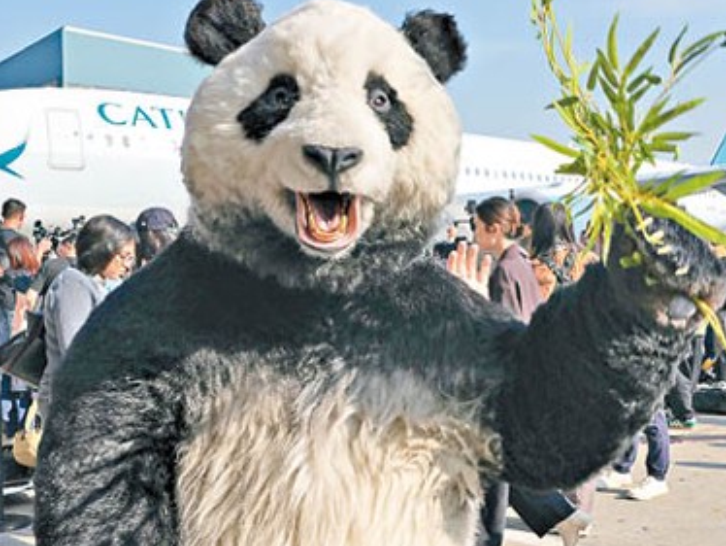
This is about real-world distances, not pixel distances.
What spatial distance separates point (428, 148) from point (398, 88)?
110mm

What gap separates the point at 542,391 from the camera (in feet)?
4.91

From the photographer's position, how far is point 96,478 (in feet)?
4.83

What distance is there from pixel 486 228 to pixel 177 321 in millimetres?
3369

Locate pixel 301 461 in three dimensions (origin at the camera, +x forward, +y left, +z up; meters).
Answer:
(1.51, 0.09, -0.29)

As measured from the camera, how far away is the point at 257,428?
153 centimetres

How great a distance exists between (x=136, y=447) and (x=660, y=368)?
79cm

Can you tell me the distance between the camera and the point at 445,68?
180cm

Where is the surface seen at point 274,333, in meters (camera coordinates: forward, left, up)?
(1.56, 0.14, -0.10)

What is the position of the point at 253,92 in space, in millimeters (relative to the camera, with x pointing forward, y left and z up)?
(1583, 175, 287)

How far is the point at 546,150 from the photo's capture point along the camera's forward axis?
119 centimetres

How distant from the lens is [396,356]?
1555 mm

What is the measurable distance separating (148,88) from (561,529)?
31.0m

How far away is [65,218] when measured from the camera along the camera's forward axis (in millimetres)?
15532

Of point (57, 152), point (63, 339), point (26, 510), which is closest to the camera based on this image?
point (63, 339)

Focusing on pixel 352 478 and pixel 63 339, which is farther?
pixel 63 339

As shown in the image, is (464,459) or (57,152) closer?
(464,459)

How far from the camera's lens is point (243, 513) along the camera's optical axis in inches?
60.0

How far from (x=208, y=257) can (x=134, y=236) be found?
11.0ft

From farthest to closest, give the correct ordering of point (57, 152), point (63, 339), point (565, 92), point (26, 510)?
point (57, 152) → point (26, 510) → point (63, 339) → point (565, 92)

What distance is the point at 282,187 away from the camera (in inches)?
59.6

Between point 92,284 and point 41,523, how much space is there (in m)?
2.90
